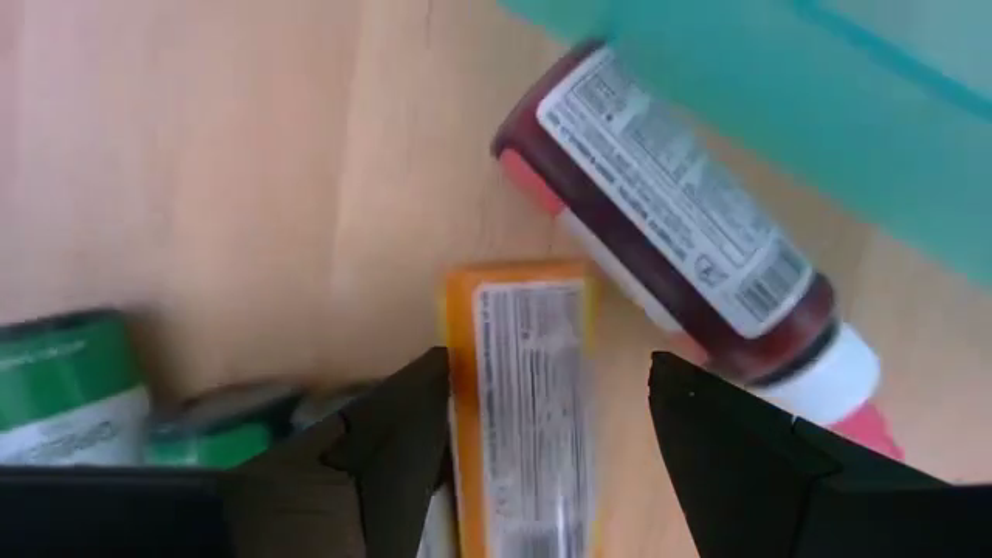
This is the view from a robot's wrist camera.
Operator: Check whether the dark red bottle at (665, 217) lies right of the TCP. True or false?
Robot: True
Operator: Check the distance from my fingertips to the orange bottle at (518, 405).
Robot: 1.1 centimetres
